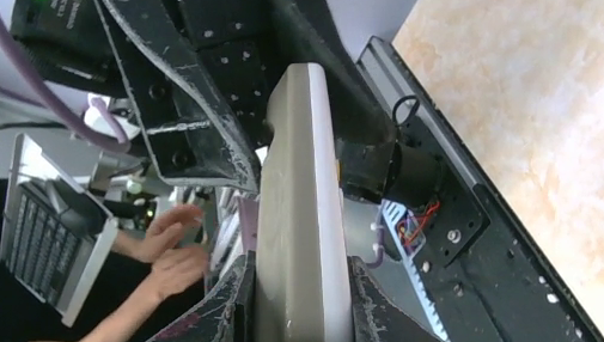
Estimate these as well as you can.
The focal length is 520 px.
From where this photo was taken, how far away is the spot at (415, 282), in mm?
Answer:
About 551 mm.
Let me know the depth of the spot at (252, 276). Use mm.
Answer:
About 124 mm.
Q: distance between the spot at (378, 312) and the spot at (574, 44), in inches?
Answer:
About 17.5 in.
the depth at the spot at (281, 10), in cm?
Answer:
About 22.4 cm.
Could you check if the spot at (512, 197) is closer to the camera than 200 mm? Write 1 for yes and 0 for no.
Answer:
0
